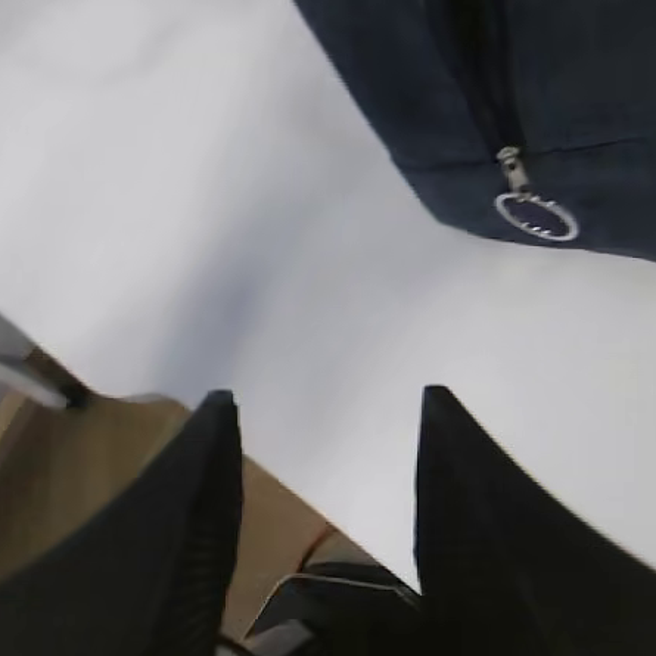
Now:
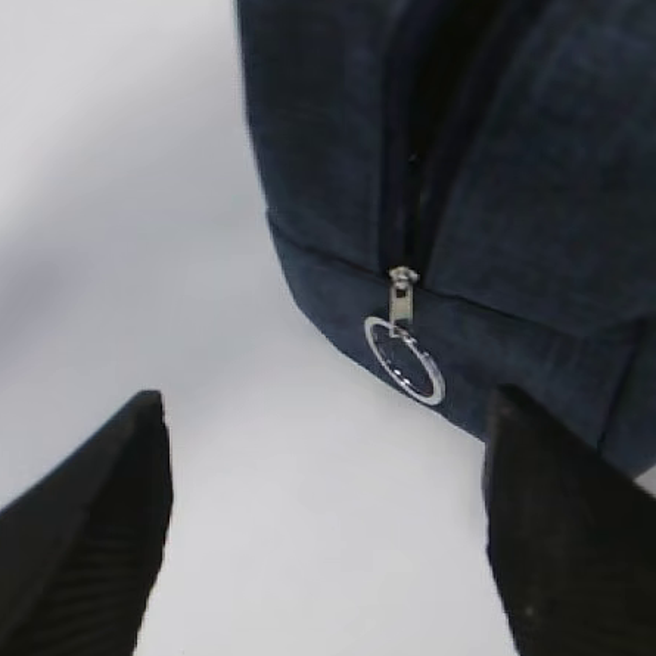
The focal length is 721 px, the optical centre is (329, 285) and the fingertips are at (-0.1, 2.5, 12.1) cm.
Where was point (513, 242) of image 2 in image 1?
[569, 94]
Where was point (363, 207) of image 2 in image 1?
[458, 118]
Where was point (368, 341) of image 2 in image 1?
[504, 216]
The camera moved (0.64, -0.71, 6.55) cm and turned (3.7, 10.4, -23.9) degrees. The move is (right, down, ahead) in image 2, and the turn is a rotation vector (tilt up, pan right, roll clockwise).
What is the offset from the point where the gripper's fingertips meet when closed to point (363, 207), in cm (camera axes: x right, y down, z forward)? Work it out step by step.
Same point in image 1: (458, 118)
Lens distortion: small, but there's too little parallax to triangulate reliably
Estimated depth ≈ 15.9 cm
Right of the camera = (x − centre x) × depth / focal length = (363 − 329) × 15.9 / 721 = 0.7 cm
Down from the camera = (y − centre y) × depth / focal length = (207 − 285) × 15.9 / 721 = -1.7 cm
From the fingertips = (right, down, depth) − fingertips = (0.7, -1.7, 15.9) − (-0.1, 2.5, 12.1) = (0.8, -4.2, 3.8) cm
Between the fingers? no
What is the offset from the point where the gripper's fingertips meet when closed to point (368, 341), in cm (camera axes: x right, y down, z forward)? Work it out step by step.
Same point in image 1: (504, 216)
Lens distortion: small
Without the rotation = (504, 216) rotated by (-3.7, -10.4, 23.9) degrees = (376, 311)
Disparity in y = 311 − 341 = -30 px
Pixels from centre = 311 − 285 = 26 px
Depth = (focal length × move down − pixels from centre × move ahead) / disparity = (721 × (-0.71) − 26 × 6.55) / (-30) = (-511.91 − 170.3) / (-30) = -682.21 / (-30) = 22.7 cm
Right of the camera = (x − centre x) × depth / focal length = (368 − 329) × 22.7 / 721 = 1.2 cm
Down from the camera = (y − centre y) × depth / focal length = (341 − 285) × 22.7 / 721 = 1.8 cm
From the fingertips = (right, down, depth) − fingertips = (1.2, 1.8, 22.7) − (-0.1, 2.5, 12.1) = (1.3, -0.7, 10.6) cm
Between the fingers? no
